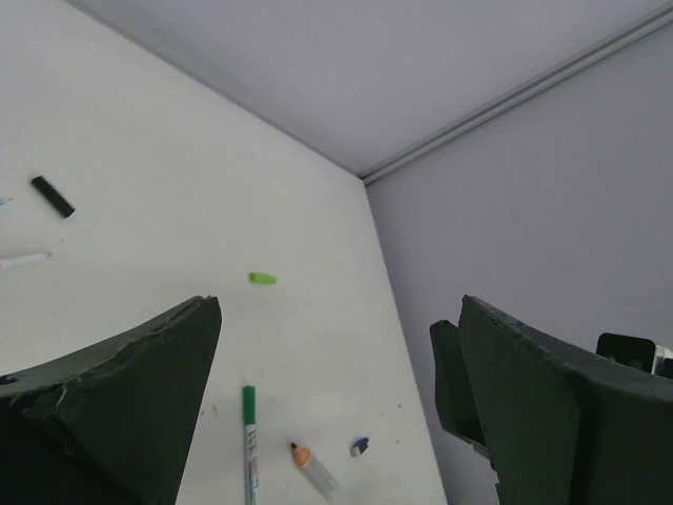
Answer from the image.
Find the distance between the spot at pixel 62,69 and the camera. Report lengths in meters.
About 0.435 meters from the camera.

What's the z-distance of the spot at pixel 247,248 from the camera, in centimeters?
56.3 centimeters, roughly.

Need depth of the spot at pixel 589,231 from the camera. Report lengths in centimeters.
Estimated at 71.8 centimeters.

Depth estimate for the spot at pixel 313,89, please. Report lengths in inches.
It's 28.4 inches away.

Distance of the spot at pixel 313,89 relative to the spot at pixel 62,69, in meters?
~0.393 meters

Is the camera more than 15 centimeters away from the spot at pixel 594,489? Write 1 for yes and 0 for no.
0

